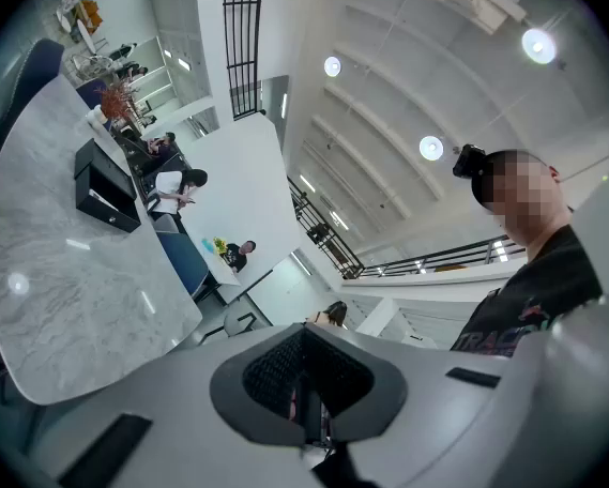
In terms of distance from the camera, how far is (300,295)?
191.44 inches

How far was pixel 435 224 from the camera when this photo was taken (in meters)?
3.670

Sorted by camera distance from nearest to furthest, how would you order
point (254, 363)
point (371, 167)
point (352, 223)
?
point (254, 363)
point (371, 167)
point (352, 223)

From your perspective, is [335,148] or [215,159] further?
[335,148]

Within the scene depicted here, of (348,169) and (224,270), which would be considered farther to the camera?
(348,169)

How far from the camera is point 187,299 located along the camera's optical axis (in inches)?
21.49

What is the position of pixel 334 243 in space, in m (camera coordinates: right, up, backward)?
(1.131, 0.019, -6.041)

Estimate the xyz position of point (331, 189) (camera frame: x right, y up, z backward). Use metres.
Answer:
(1.147, 2.313, -6.666)

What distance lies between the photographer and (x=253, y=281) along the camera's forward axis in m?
3.273

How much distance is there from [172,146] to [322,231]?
199.98 inches

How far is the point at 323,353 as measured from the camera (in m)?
0.086

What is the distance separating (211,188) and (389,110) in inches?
191.57

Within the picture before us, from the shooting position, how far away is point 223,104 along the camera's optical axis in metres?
2.889

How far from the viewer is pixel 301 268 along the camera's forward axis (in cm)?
501.6

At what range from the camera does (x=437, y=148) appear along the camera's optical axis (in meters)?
2.638

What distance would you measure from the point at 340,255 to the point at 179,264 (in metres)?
5.693

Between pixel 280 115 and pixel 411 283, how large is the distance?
6.345 metres

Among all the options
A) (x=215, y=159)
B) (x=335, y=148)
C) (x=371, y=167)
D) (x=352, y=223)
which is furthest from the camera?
(x=352, y=223)

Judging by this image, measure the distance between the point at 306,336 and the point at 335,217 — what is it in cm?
692.3

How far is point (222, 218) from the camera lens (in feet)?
10.279

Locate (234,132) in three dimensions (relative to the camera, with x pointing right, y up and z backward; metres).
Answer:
(-1.709, 2.767, -3.329)

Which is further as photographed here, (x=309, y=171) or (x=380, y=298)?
(x=309, y=171)

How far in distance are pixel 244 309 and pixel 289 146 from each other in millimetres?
6100
